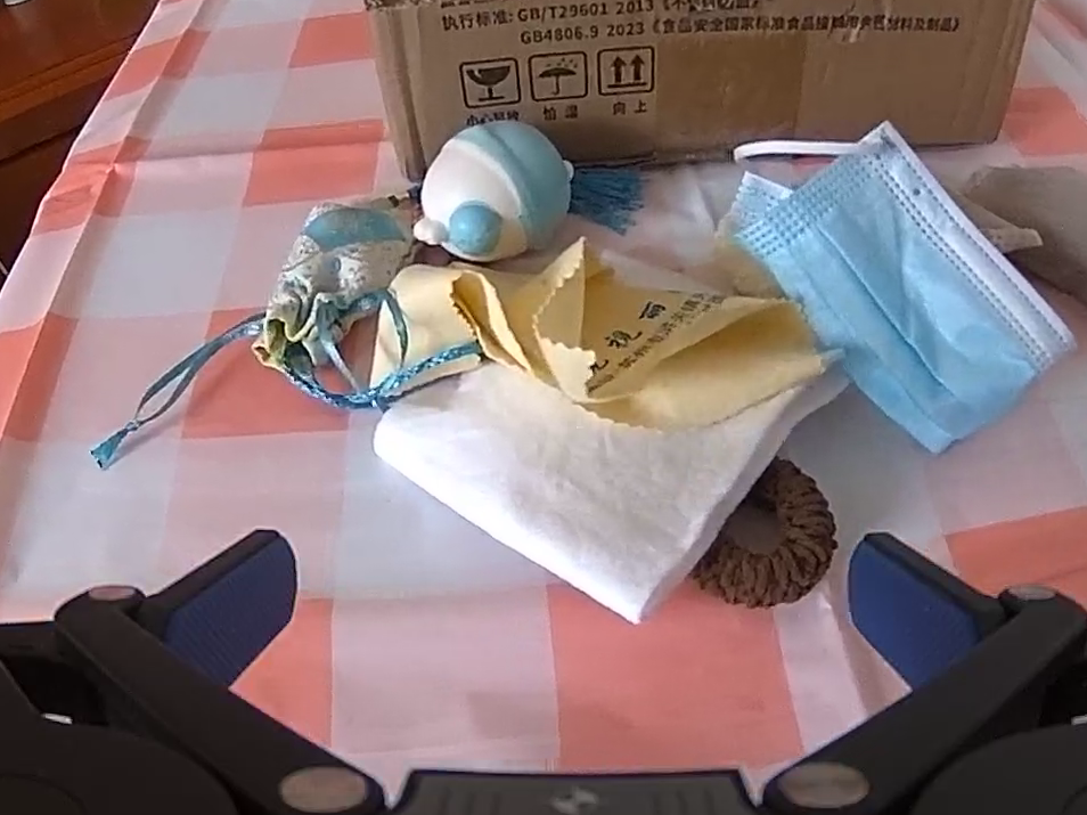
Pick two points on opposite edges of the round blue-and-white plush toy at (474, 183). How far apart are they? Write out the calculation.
Real span: about 4.7 cm
Endpoints: (428, 166), (562, 216)
Apparent span = sqrt((562 - 428)^2 + (216 - 166)^2) = 143 px
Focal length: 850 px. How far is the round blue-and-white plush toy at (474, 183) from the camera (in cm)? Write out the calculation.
Depth = focal length * real span / apparent span = 850 * 4.7 / 143 = 27.9 cm
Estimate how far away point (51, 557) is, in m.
0.214
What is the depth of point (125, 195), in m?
0.326
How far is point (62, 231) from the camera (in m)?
0.316
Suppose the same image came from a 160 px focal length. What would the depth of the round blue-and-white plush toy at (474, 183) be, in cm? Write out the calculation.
Depth = focal length * real span / apparent span = 160 * 4.7 / 143 = 5.3 cm
